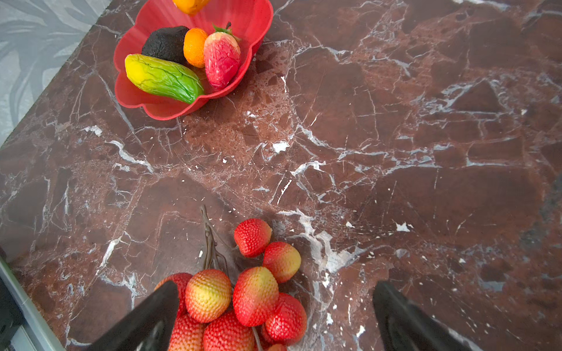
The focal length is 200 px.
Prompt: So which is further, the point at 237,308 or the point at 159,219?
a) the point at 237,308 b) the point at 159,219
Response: b) the point at 159,219

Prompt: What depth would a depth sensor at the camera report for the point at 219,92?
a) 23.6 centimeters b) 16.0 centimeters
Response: a) 23.6 centimeters

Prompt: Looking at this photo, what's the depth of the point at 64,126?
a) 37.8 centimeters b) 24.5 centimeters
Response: a) 37.8 centimeters

